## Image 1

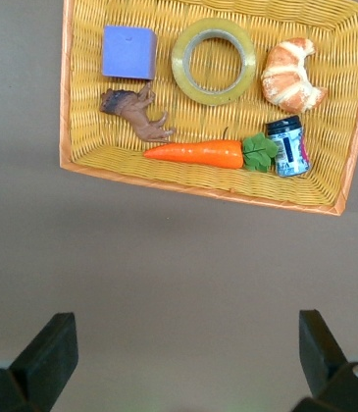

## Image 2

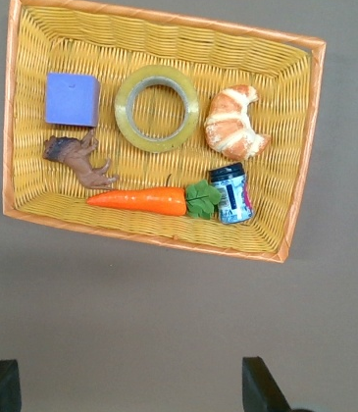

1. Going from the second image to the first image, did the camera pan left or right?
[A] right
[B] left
[B]
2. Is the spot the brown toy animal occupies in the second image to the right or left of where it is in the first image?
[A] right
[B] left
[B]
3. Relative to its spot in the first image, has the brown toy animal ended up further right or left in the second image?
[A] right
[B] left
[B]
